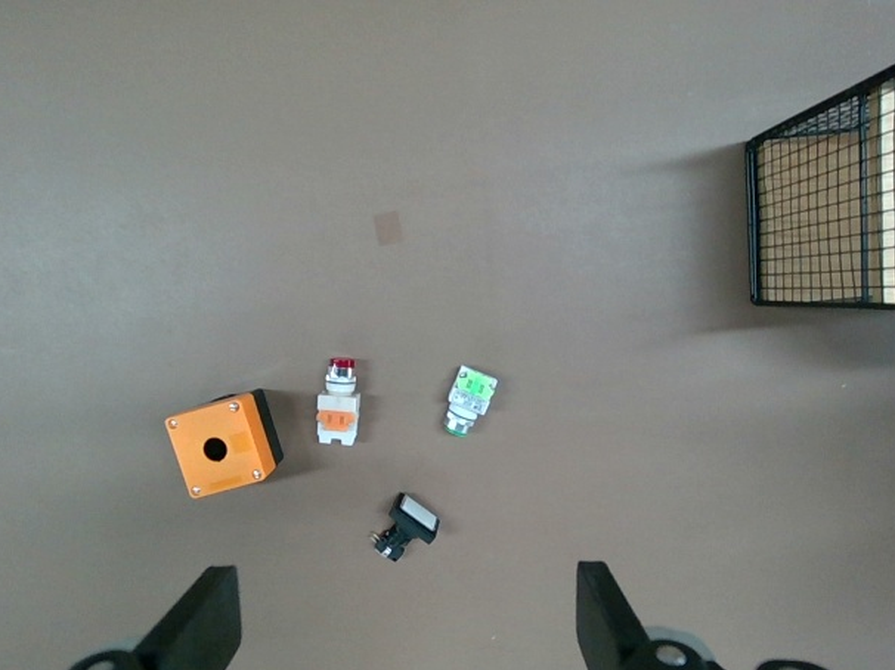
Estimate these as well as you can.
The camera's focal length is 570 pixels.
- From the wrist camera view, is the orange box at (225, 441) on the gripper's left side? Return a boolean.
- True
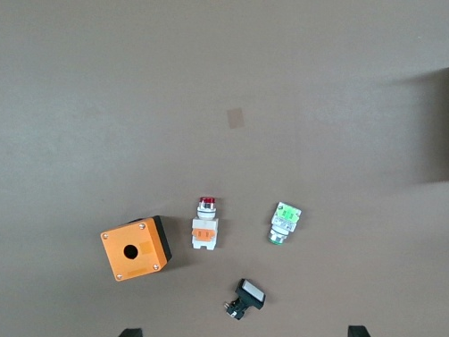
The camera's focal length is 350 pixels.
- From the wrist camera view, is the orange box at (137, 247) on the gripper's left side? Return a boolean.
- True
